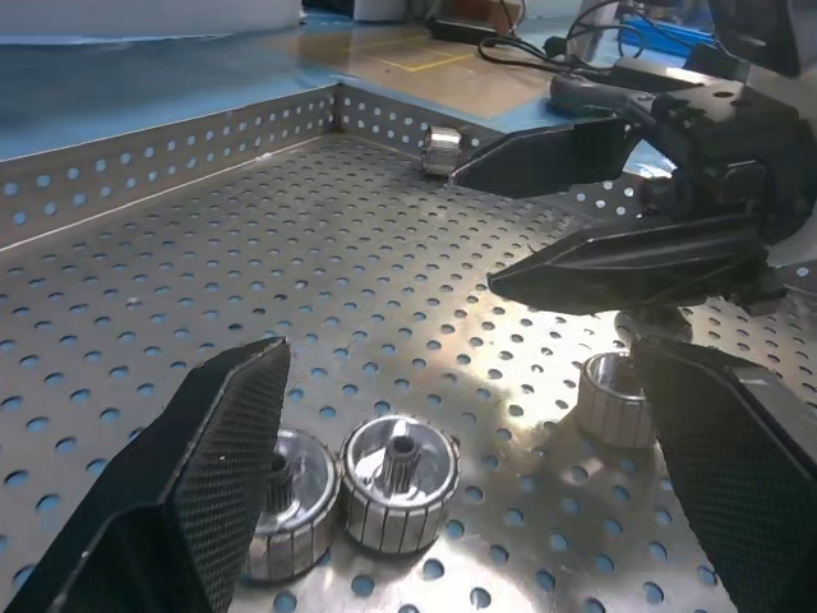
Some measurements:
Planning a pinch grasp: is the metal roller at (401, 462) narrower than the 2 centimetres finger gap? (yes/no) no
How far off is the metal roller at (401, 462) from whoever took this picture? Approximately 14.2 centimetres.
